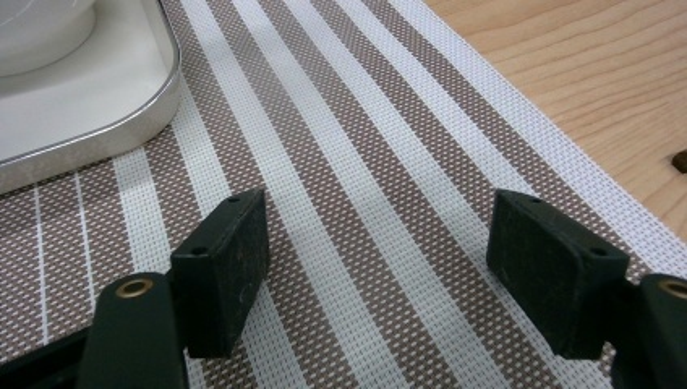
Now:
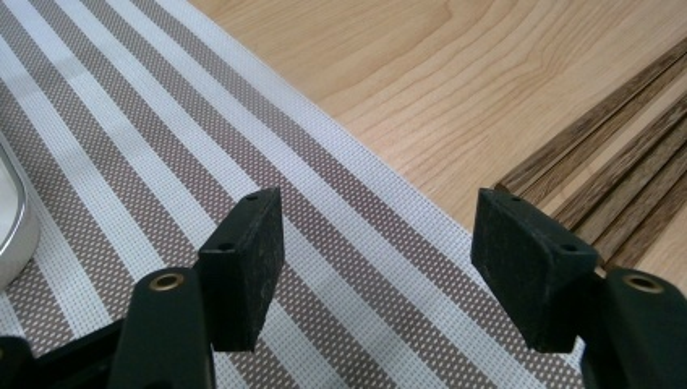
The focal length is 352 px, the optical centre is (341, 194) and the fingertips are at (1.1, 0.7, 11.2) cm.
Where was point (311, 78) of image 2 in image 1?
[460, 13]
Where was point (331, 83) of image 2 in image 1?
[481, 21]
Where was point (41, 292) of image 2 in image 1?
[173, 155]
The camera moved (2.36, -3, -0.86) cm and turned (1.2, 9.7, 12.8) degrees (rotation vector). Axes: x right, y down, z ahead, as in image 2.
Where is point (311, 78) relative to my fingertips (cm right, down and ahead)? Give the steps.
Same point in image 1: (460, 13)
Lens distortion: small
Corrected for the turn = (460, 13) rotated by (-1.2, -9.7, -12.8) degrees = (356, 13)
Shift in y = 13 - 78 = -65 px
Pixels from centre = 13 - 194 = -181 px
Depth = (focal length * move down - pixels from centre * move ahead) / shift = (352 * (-3) - (-181) * (-0.86)) / (-65) = (-1056 - 155.66) / (-65) = -1211.66 / (-65) = 18.6 cm
Right of the camera = (x - centre x) * depth / focal length = (311 - 341) * 18.6 / 352 = -1.6 cm
Down from the camera = (y - centre y) * depth / focal length = (78 - 194) * 18.6 / 352 = -6.1 cm
From the fingertips = (right, down, depth) - fingertips = (-1.6, -6.1, 18.6) - (1.1, 0.7, 11.2) = (-2.7, -6.8, 7.4) cm
Between the fingers? no
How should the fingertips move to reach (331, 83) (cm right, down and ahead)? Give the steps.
Same point in image 1: (481, 21)
Lens distortion: small
Corrected for the turn = (481, 21) rotated by (-1.2, -9.7, -12.8) degrees = (377, 18)
Shift in y = 18 - 83 = -65 px
Pixels from centre = 18 - 194 = -176 px
Depth = (focal length * move down - pixels from centre * move ahead) / shift = (352 * (-3) - (-176) * (-0.86)) / (-65) = (-1056 - 151.36) / (-65) = -1207.36 / (-65) = 18.6 cm
Right of the camera = (x - centre x) * depth / focal length = (331 - 341) * 18.6 / 352 = -0.5 cm
Down from the camera = (y - centre y) * depth / focal length = (83 - 194) * 18.6 / 352 = -5.9 cm
From the fingertips = (right, down, depth) - fingertips = (-0.5, -5.9, 18.6) - (1.1, 0.7, 11.2) = (-1.6, -6.6, 7.4) cm
Between the fingers? no
